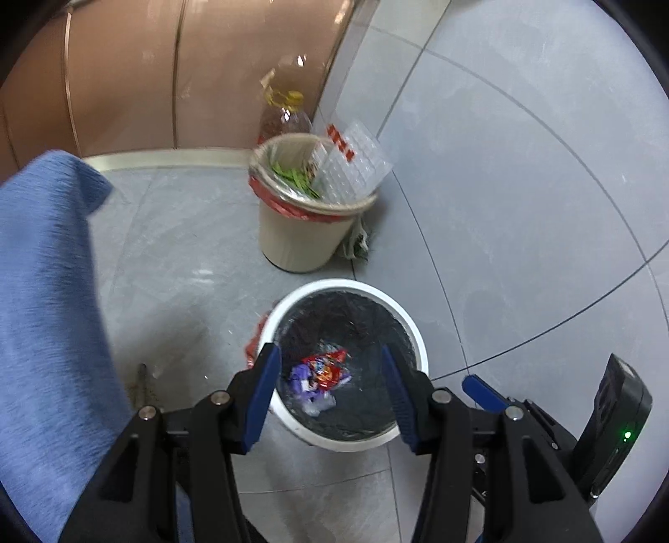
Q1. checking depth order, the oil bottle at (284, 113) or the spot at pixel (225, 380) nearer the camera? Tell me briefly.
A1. That's the spot at pixel (225, 380).

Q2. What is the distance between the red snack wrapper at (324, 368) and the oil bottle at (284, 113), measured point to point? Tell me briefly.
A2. Close to 647 millimetres.

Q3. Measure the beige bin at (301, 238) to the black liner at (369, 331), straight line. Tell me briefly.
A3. Best guess: 247 millimetres.

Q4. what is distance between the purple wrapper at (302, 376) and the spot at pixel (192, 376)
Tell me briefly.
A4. 251 millimetres or so.

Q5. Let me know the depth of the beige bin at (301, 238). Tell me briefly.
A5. I'd estimate 551 millimetres.

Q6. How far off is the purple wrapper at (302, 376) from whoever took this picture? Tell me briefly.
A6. It's 471 millimetres away.

